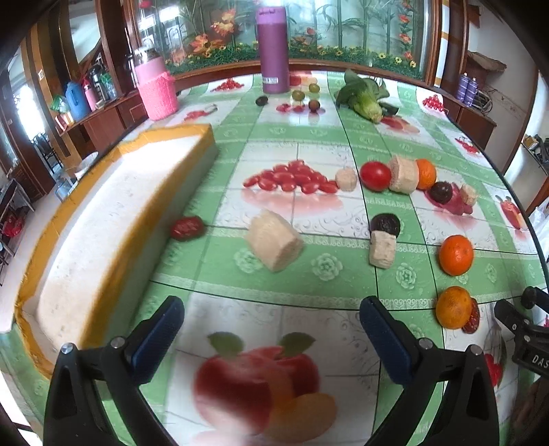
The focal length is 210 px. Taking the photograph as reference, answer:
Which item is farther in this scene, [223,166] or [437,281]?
[223,166]

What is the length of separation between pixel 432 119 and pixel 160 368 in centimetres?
62.9

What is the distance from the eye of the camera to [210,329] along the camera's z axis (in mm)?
126

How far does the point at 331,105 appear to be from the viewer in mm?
337

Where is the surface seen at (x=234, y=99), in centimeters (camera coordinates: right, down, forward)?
(-8.0, -29.6, 38.2)

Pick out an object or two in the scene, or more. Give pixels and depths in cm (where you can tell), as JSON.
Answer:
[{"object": "tomato", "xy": [375, 176], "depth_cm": 17.5}, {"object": "red date", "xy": [187, 227], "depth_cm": 16.0}, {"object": "dark passion fruit", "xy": [385, 223], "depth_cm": 14.7}, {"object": "purple bottle", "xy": [272, 47]}]

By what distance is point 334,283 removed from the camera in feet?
0.463

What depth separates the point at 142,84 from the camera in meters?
0.290

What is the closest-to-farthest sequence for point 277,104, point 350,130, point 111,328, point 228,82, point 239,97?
point 111,328
point 350,130
point 277,104
point 239,97
point 228,82

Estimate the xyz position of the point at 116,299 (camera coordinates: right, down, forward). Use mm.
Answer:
(-102, 42, 107)

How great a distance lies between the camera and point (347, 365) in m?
0.107

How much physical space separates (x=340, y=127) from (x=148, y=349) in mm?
333

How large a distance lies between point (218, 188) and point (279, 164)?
0.233ft

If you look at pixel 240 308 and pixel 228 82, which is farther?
pixel 228 82

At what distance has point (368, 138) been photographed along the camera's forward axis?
0.843ft

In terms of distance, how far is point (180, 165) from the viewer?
16.3cm

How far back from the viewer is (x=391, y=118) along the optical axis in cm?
31.0

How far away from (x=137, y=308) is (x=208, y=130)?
190 millimetres
